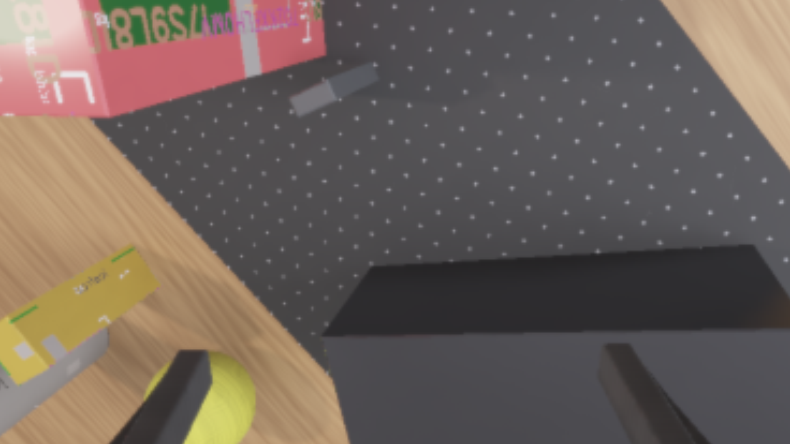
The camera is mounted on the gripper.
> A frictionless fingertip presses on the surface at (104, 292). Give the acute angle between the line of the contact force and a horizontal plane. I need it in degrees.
0
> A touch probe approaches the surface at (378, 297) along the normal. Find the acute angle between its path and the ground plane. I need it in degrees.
0
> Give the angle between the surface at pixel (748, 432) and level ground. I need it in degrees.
0
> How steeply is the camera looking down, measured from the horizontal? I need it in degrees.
63
